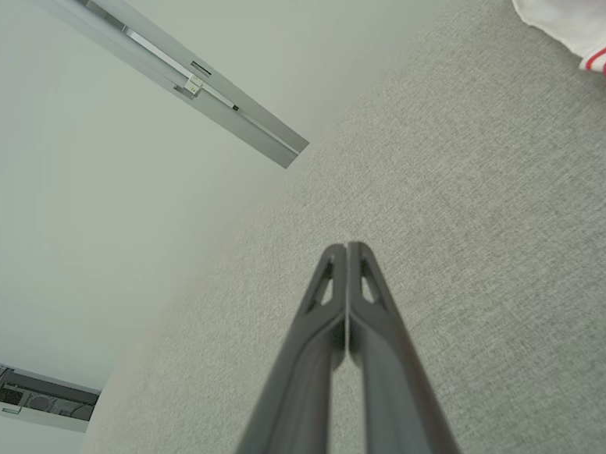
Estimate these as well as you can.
Q1. Check: pixel <84, 113> nearer than 30 cm to camera? Write 1 for yes and 0 for no.
A1. 0

Q2. Check: pixel <420, 263> nearer than 9 cm to camera? Write 1 for yes and 0 for no.
A2. 0

Q3. Check: pixel <587, 227> nearer than 6.5 cm to camera? Write 1 for yes and 0 for no.
A3. 0

Q4. Check: pixel <417, 256> nearer than 10 cm to camera? Write 1 for yes and 0 for no.
A4. 0

